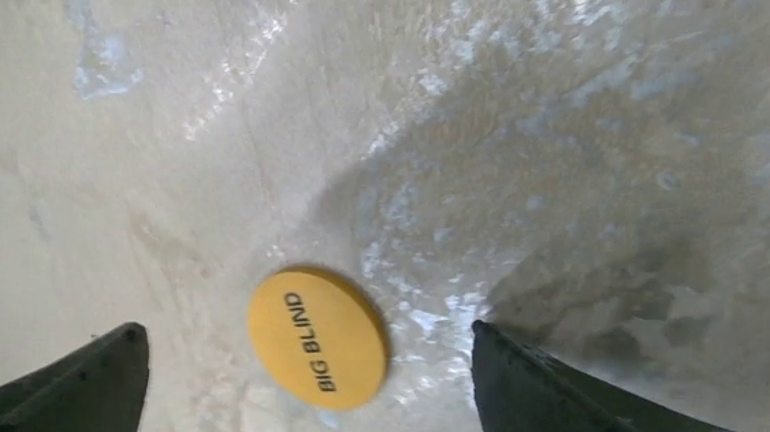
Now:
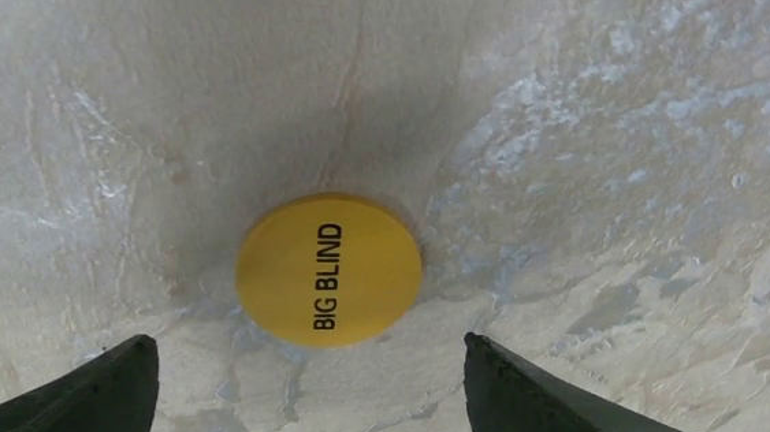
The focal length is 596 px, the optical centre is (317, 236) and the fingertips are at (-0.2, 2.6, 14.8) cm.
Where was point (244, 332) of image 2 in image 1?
[286, 398]
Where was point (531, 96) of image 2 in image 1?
[387, 153]
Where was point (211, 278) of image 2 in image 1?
[247, 349]
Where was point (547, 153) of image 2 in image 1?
[432, 200]
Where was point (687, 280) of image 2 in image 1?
[696, 319]
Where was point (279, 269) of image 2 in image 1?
[275, 338]
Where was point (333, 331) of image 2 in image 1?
[337, 393]
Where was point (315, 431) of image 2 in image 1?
out of view
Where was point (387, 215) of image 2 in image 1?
[331, 282]
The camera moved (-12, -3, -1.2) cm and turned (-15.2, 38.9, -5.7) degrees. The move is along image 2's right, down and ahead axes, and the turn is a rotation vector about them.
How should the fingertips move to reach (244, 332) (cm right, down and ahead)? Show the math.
Match in image 1: (286, 398)
Lens distortion: small
Corrected for the turn = (286, 398) rotated by (15.2, -38.9, 5.7) degrees = (-221, 226)
Parallax in x = -221 - 244 = -465 px
Pixels from centre = -221 - 317 = -538 px
Depth = (focal length · move right - pixels from centre · move ahead) / parallax = (596 · (-12) - (-538) · (-1.2)) / (-465) = (-7152 - 645.6) / (-465) = -7797.6 / (-465) = 16.8 cm
Right of the camera = (x - centre x) · depth / focal length = (244 - 317) · 16.8 / 596 = -2.1 cm
Down from the camera = (y - centre y) · depth / focal length = (332 - 236) · 16.8 / 596 = 2.7 cm
From the fingertips = (right, down, depth) - fingertips = (-2.1, 2.7, 16.8) - (-0.2, 2.6, 14.8) = (-1.9, 0.1, 2.0) cm
If I closed now, would that point be between the fingertips? maybe
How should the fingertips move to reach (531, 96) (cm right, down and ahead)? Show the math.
Match in image 1: (387, 153)
Lens distortion: small
Corrected for the turn = (387, 153) rotated by (15.2, -38.9, 5.7) degrees = (-53, -71)
Parallax in x = -53 - 531 = -584 px
Pixels from centre = -53 - 317 = -370 px
Depth = (focal length · move right - pixels from centre · move ahead) / parallax = (596 · (-12) - (-370) · (-1.2)) / (-584) = (-7152 - 444) / (-584) = -7596 / (-584) = 13.0 cm
Right of the camera = (x - centre x) · depth / focal length = (531 - 317) · 13.0 / 596 = 4.7 cm
Down from the camera = (y - centre y) · depth / focal length = (96 - 236) · 13.0 / 596 = -3.1 cm
From the fingertips = (right, down, depth) - fingertips = (4.7, -3.1, 13.0) - (-0.2, 2.6, 14.8) = (4.9, -5.7, -1.8) cm
If I closed now, would that point be between the fingertips? no
